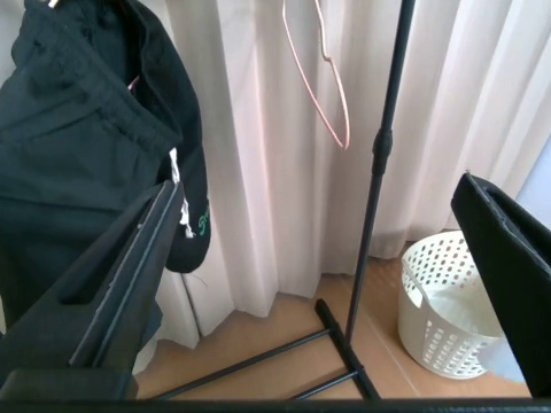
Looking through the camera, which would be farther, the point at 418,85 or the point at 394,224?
the point at 394,224

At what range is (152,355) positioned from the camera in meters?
1.21

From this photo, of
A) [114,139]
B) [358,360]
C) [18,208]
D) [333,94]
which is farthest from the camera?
[358,360]

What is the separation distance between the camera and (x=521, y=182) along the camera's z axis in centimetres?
148.8

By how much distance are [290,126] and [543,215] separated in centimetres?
119.7

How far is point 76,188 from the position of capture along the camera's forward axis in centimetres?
37.5

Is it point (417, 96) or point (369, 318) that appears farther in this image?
point (369, 318)

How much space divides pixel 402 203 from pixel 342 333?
1.578 feet

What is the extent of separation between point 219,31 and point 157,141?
317mm

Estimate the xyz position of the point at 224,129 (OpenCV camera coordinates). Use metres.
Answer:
(-0.110, -0.167, 0.811)

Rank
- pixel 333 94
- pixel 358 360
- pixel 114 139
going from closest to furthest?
1. pixel 114 139
2. pixel 333 94
3. pixel 358 360

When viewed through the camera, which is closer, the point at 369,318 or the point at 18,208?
the point at 18,208

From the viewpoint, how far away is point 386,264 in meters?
1.50

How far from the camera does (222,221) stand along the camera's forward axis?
1.02m

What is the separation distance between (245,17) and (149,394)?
1.07m

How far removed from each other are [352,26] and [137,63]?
0.53 m

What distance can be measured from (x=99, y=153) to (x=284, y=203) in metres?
0.71

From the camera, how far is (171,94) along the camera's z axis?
618mm

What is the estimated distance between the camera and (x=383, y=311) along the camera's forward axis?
1343 millimetres

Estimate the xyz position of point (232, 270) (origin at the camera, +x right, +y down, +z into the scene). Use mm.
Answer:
(-132, 194, 1155)

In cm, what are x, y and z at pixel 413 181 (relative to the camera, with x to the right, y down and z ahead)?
(44.5, -8.1, 119.7)

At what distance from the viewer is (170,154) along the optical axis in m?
0.51

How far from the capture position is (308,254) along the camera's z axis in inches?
47.49
